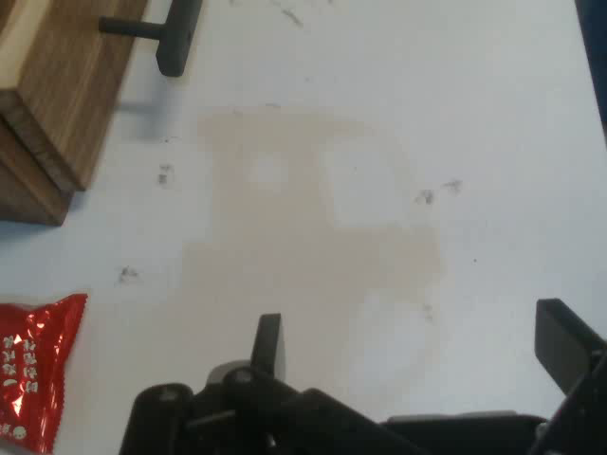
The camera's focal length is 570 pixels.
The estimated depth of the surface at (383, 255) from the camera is 37 cm.
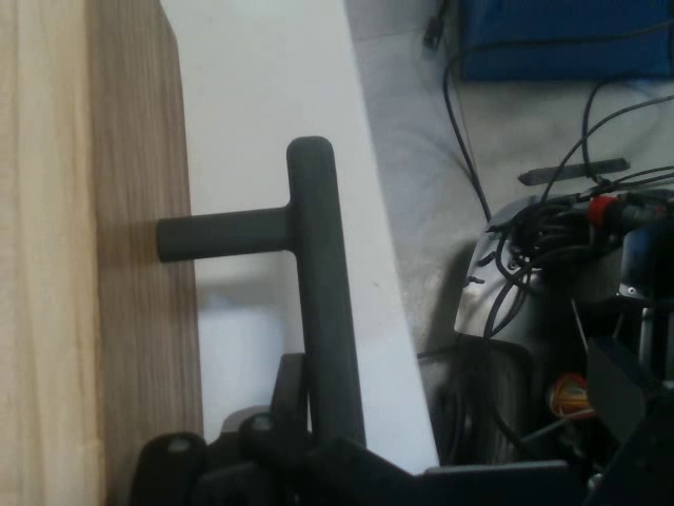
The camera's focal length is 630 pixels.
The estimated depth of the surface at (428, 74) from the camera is 93 cm.
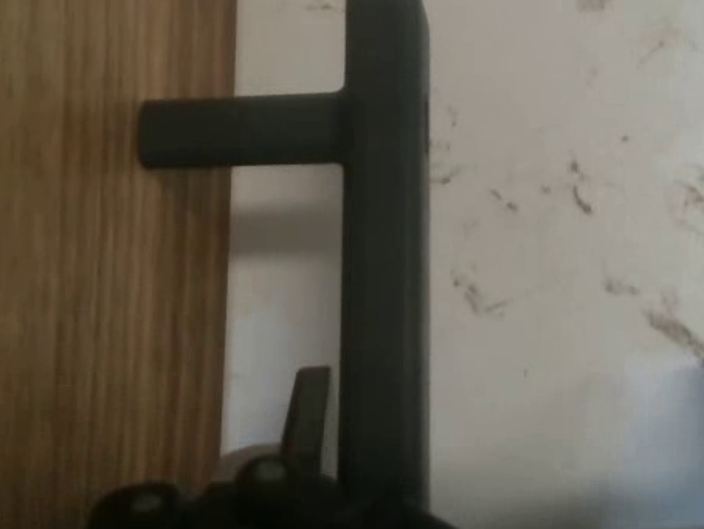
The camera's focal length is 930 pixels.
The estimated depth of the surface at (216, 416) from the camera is 24 cm.
